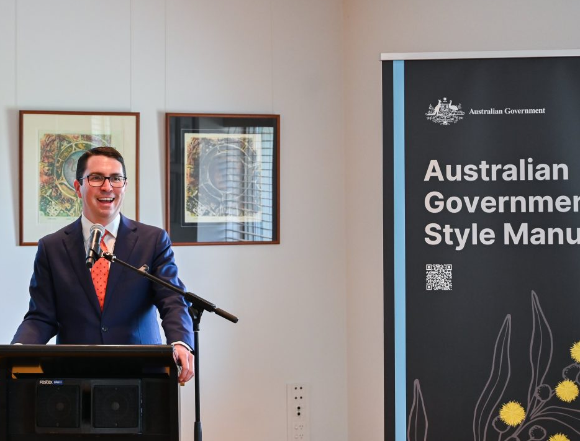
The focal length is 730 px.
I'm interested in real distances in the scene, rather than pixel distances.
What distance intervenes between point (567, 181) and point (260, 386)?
7.12 ft

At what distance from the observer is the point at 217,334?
4.08 meters

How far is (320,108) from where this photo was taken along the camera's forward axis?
427cm

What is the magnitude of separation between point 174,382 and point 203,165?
86.8 inches

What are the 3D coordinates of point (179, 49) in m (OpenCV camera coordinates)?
(-0.61, -0.95, 4.09)

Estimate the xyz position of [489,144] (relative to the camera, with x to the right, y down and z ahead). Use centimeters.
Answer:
(73, -28, 269)

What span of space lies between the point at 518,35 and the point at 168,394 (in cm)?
249

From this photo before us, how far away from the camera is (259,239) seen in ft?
13.6

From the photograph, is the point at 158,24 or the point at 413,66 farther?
the point at 158,24

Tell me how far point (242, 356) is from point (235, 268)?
0.50 m

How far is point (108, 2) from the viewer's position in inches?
158

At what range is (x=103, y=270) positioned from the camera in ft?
8.98

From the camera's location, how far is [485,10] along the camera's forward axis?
3.65m

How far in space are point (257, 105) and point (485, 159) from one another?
5.89 ft

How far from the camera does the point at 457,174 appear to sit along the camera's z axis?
106 inches

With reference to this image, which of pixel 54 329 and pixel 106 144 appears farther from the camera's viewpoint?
pixel 106 144

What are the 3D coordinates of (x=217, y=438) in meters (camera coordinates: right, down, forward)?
(-0.41, 1.22, 4.04)

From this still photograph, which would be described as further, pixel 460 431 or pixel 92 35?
pixel 92 35

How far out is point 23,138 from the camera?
3.85 metres

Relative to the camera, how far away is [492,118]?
2.69m

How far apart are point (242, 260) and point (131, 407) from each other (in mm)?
2140
